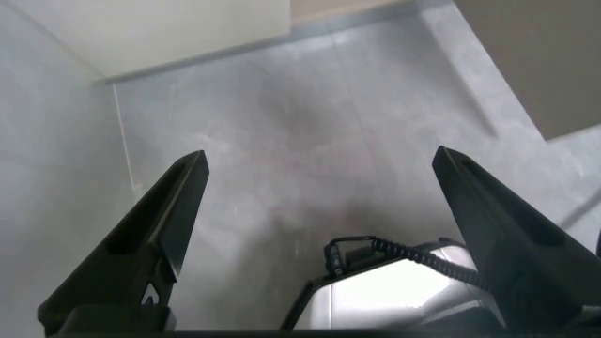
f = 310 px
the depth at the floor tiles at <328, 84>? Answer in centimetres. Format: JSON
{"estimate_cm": 75.8}
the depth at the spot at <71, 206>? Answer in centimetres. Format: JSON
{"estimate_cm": 47.9}
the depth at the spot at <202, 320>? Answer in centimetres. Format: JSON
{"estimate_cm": 65.2}
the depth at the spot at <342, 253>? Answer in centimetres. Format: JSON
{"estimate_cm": 49.4}
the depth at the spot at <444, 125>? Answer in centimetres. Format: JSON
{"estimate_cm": 75.3}
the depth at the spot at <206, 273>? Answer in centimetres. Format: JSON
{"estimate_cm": 66.9}
